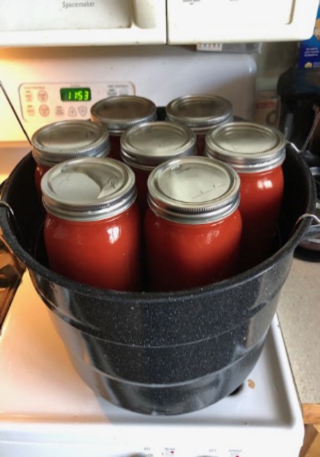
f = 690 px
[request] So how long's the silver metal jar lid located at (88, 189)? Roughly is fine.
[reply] 10 cm
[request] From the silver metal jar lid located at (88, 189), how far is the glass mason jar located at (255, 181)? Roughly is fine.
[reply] 19 cm
